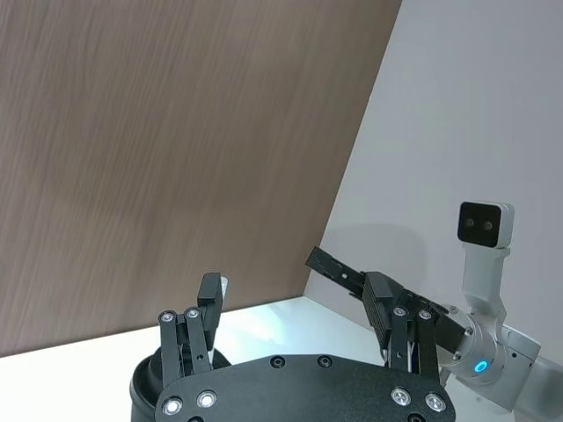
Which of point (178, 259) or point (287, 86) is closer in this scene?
point (178, 259)

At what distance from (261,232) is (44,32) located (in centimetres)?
45.4

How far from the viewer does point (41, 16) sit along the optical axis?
30.2 cm

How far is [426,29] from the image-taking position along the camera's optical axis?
79.1cm

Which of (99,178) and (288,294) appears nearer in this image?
(99,178)

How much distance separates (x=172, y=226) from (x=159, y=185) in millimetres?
69

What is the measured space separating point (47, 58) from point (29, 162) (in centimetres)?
9.8

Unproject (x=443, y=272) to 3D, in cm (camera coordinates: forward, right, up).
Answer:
(74.0, 35.0, -12.7)

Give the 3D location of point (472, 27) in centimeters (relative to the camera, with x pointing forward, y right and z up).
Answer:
(73.8, 41.4, 39.9)

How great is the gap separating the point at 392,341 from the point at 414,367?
1.2cm

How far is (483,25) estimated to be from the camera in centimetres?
72.6

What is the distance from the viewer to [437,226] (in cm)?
75.2

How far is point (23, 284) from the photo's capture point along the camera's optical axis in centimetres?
35.9

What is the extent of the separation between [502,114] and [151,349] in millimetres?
771

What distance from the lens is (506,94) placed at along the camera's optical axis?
2.282 feet

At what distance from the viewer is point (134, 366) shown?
423 millimetres

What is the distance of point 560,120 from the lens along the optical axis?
64.6cm

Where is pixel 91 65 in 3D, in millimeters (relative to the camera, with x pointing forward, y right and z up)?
(345, -190, 149)

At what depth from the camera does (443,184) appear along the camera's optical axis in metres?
0.75

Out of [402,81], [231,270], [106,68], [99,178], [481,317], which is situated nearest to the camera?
[481,317]

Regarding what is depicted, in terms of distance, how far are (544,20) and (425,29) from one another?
8.81 inches

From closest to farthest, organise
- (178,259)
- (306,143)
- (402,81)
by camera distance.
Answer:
(178,259)
(306,143)
(402,81)

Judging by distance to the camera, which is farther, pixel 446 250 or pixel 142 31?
pixel 446 250
